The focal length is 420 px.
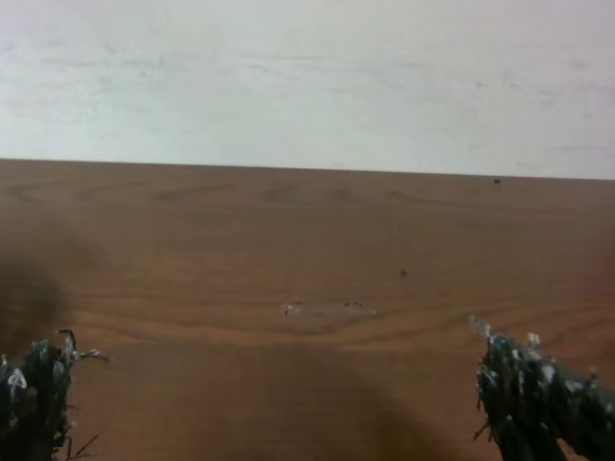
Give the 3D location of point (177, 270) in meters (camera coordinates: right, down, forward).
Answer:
(-0.125, 0.038, 0.392)

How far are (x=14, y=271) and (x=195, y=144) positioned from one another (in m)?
0.301

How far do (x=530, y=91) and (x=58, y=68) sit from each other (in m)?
0.639

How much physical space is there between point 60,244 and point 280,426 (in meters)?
0.299

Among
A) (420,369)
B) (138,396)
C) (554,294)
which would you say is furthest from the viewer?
(554,294)

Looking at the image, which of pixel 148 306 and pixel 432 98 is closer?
pixel 148 306

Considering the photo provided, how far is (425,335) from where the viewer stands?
35.2cm

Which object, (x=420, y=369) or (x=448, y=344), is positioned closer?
(x=420, y=369)

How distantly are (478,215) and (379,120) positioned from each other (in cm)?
18.4

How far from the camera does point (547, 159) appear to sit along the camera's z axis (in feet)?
2.128

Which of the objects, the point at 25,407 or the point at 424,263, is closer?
the point at 25,407

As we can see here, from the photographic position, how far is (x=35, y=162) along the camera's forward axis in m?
0.573

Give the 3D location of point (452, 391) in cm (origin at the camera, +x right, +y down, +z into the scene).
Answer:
(10.2, 11.4, 30.6)

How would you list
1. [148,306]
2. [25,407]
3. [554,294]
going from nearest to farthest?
1. [25,407]
2. [148,306]
3. [554,294]

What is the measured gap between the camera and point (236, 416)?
0.268m

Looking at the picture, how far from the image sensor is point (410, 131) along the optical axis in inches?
23.99

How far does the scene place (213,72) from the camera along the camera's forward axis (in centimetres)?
54.3

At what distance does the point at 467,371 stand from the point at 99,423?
0.857 ft

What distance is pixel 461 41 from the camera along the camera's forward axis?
21.79 inches

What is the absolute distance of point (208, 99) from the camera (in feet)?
1.835

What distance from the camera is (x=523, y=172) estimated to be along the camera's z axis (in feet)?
2.155

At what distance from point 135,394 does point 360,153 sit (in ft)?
1.497

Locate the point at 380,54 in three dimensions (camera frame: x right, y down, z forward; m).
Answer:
(0.094, -0.229, 0.552)
